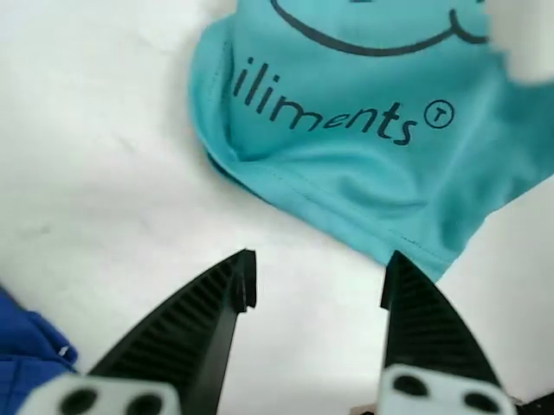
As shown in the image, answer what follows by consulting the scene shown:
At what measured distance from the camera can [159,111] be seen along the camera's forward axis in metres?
0.191

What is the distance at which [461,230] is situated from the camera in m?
0.205

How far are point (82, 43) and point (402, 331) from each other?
7.13 inches

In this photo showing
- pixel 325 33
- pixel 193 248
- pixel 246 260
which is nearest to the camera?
pixel 246 260

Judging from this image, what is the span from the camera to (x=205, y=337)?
0.093 metres

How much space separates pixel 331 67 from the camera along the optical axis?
0.584ft

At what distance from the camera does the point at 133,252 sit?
22.0 centimetres

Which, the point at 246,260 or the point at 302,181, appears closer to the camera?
the point at 246,260

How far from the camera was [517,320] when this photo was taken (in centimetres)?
22.9

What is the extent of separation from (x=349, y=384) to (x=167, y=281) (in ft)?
0.432

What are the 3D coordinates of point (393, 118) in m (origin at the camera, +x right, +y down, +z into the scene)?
(0.056, -0.043, 0.188)

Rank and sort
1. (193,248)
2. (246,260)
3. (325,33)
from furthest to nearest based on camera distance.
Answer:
1. (193,248)
2. (325,33)
3. (246,260)

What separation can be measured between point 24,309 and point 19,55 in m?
0.144

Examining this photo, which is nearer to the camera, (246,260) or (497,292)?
(246,260)

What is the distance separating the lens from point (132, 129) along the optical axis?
19.4 cm

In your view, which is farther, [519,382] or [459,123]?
[519,382]

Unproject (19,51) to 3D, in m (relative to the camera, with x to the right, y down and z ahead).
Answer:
(-0.120, -0.073, 0.182)

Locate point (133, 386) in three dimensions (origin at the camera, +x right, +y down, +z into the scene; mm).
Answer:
(-27, 33, 73)

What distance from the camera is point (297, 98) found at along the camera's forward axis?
18.4cm

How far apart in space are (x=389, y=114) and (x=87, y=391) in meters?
0.165

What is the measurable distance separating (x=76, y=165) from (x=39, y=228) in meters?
0.045

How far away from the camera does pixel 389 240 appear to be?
8.31 inches

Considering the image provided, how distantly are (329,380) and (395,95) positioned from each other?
177mm
